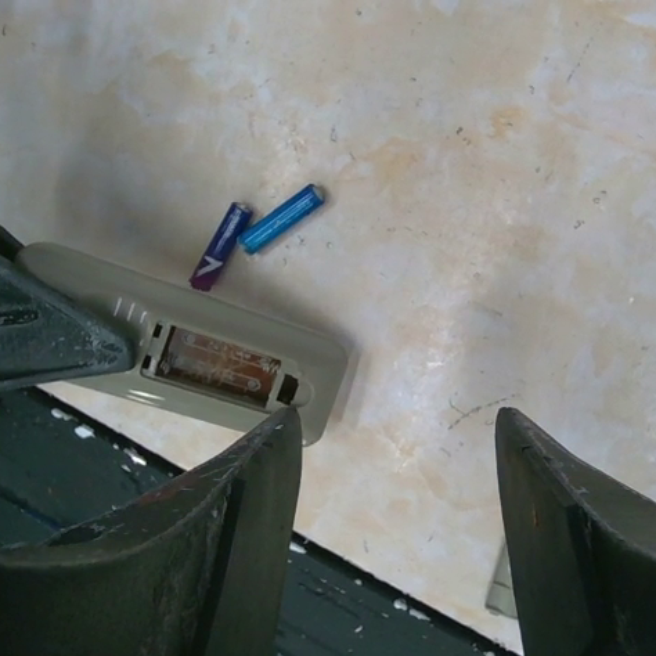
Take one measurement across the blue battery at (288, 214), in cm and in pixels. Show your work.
Physical size ≈ 4.2 cm
Edge pixels: (244, 247), (320, 191)
Size in pixels = √((320 - 244)² + (247 - 191)²) = 94 px
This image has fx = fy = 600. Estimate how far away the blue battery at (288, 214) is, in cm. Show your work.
Distance from the camera = focal length × physical size / size in pixels = 600 × 4.2 / 94 = 26.8 cm
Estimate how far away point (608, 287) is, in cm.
23.6
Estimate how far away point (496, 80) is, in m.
0.23
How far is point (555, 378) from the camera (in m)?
0.25
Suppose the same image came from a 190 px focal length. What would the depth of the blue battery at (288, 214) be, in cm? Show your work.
Distance from the camera = focal length × physical size / size in pixels = 190 × 4.2 / 94 = 8.5 cm
